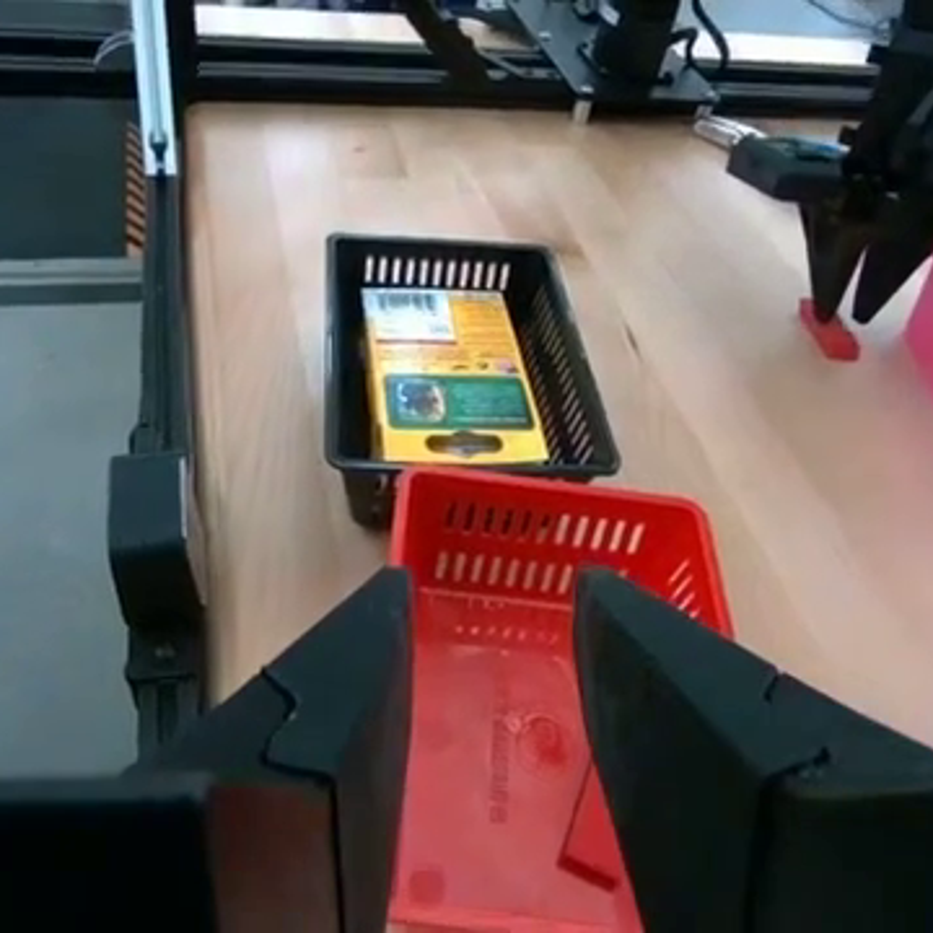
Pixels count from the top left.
Fingertips to the yellow-and-green card box seen at (x=449, y=369): how far?
1. 14 cm 2. 28 cm 3. 116 cm 4. 57 cm
2
how far till the fingertips are even with the black tray seen at (x=563, y=364)
1. 52 cm 2. 27 cm
2
For alignment with the black tray seen at (x=563, y=364), would you move the gripper left or right?
1. left 2. right
2
